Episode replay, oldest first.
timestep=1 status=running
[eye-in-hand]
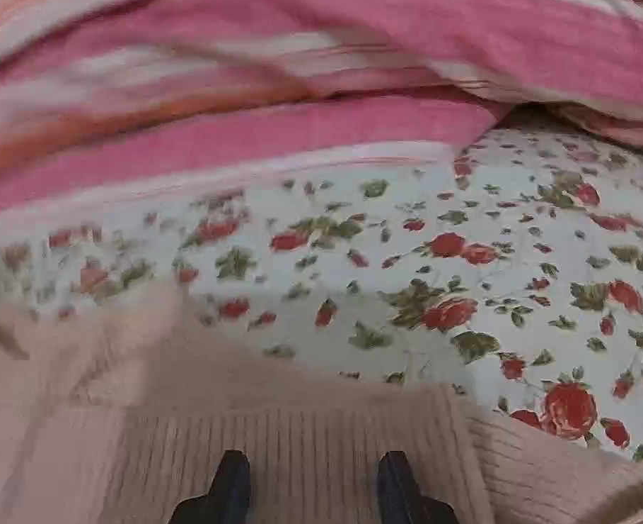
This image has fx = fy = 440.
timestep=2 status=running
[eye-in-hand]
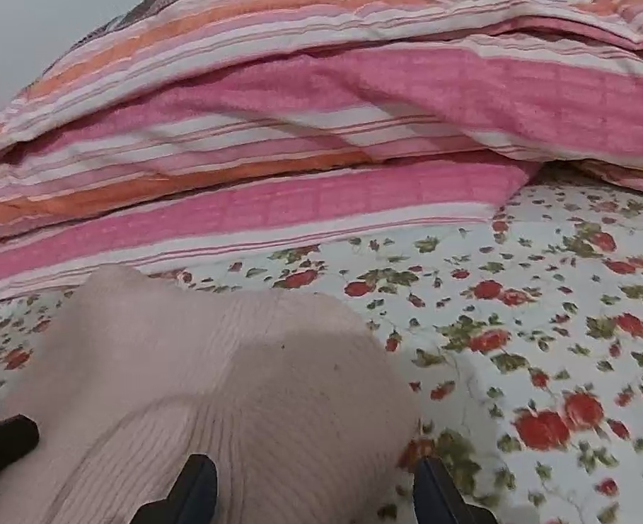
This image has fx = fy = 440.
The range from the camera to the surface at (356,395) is 14.0 centimeters.
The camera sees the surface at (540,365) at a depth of 18.1 centimeters.
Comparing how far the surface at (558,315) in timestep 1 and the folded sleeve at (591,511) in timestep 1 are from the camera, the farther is the surface at (558,315) in timestep 1.
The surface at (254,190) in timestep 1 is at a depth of 26.0 centimeters.
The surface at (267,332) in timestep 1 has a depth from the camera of 16.9 centimeters.
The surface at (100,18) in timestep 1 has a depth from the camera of 27.2 centimeters.
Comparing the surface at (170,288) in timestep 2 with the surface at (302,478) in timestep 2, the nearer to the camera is the surface at (302,478) in timestep 2.
